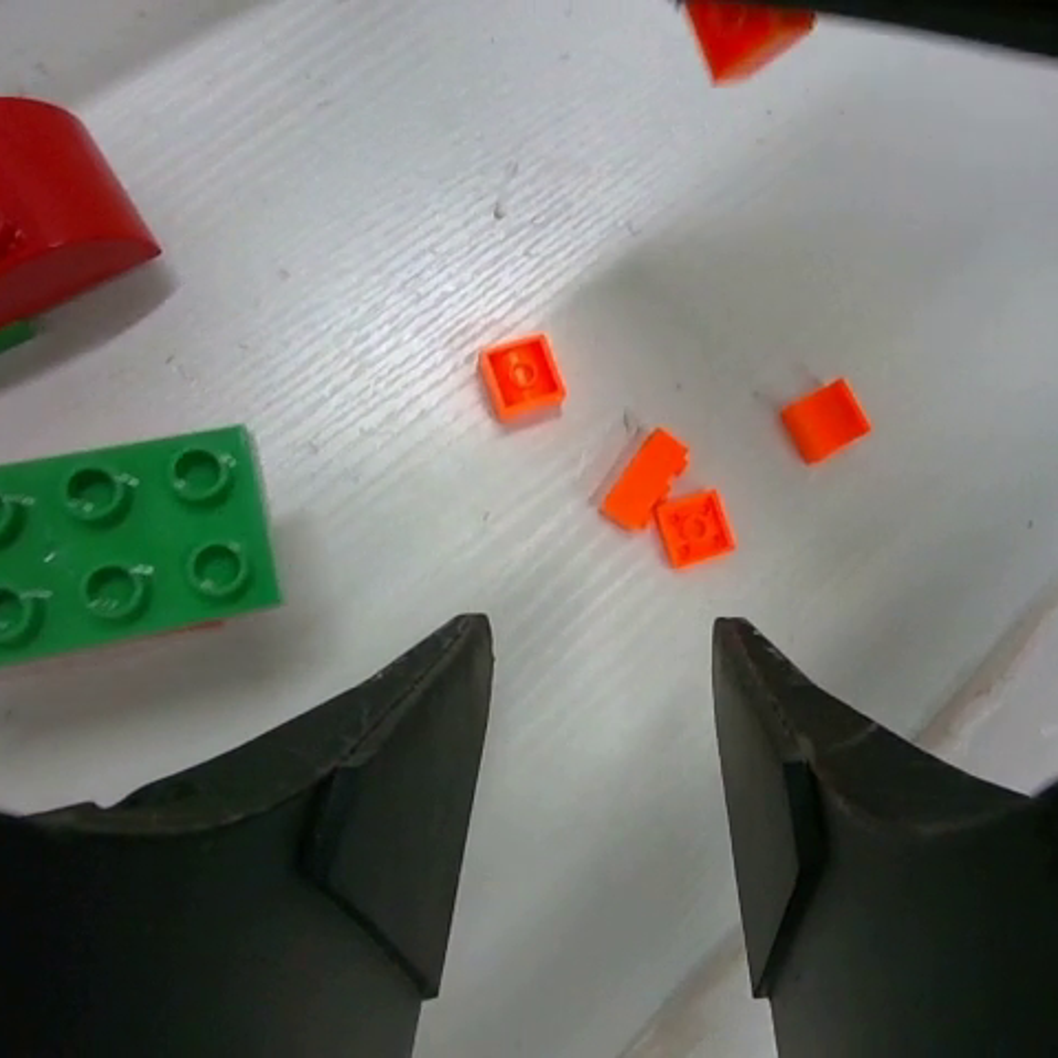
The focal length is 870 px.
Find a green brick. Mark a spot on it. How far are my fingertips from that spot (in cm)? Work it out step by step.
Where the fingertips would meet: at (612, 635), depth: about 14.9 cm
Green brick: at (102, 545), depth: about 13.8 cm
Ahead = object depth - fingertip depth = 13.8 - 14.9 = -1.1 cm
Right of the fingertips: about -8.2 cm
Down from the fingertips: about -1.6 cm
Total distance = sqrt(ahead^2 + right^2 + down^2) = sqrt((-1.1)^2 + (-8.2)^2 + (-1.6)^2) = 8.4 cm
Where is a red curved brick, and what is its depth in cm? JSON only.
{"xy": [25, 221], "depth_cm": 16.0}
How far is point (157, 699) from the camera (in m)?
0.181
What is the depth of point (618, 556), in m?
0.208
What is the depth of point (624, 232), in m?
0.216
